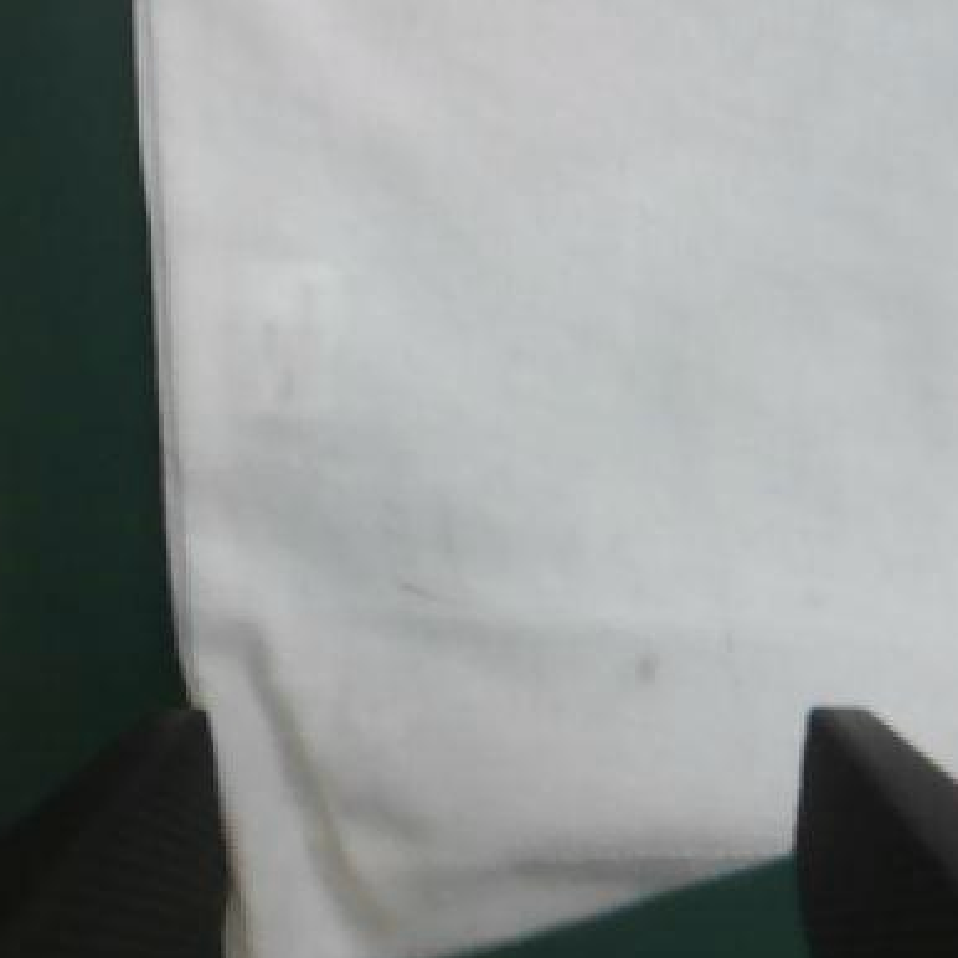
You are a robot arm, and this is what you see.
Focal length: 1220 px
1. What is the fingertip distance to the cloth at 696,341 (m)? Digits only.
0.081
